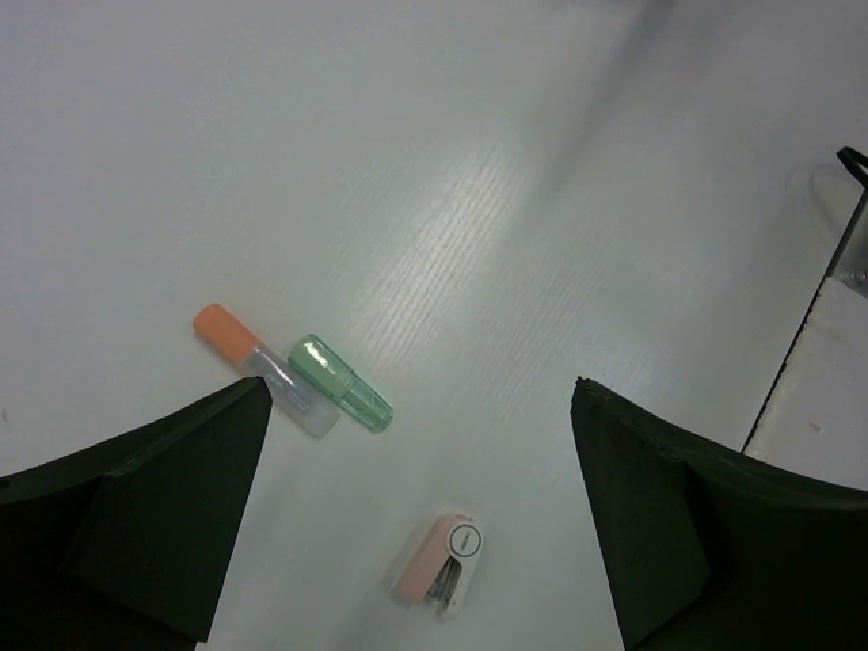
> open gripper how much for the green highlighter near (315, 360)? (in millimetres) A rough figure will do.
24 mm
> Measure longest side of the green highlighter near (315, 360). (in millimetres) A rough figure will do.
86 mm
